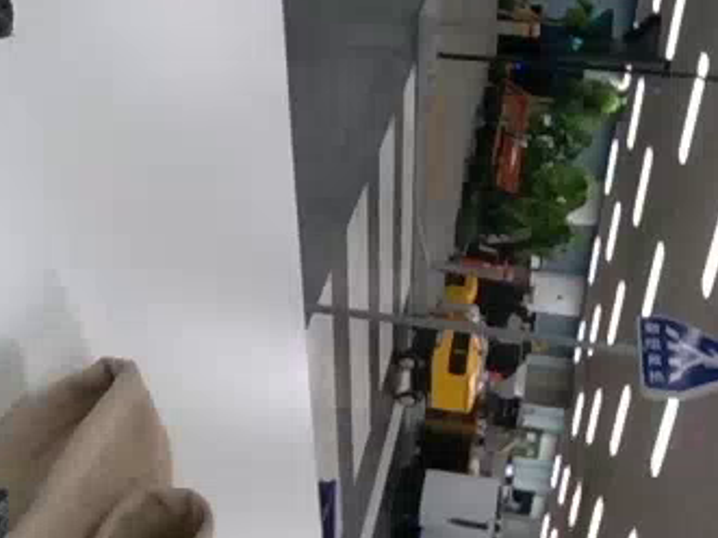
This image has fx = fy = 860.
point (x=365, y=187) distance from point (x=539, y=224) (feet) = 20
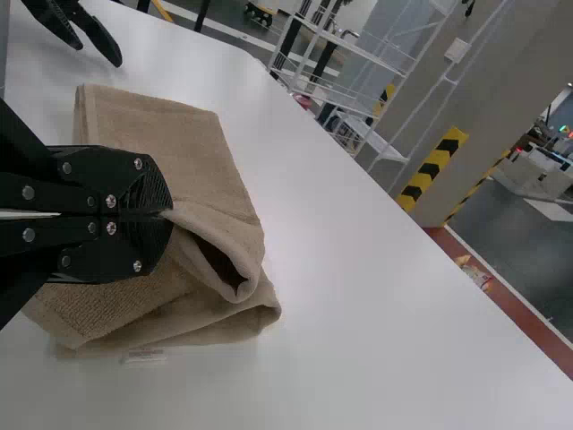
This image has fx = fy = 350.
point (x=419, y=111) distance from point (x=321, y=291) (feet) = 7
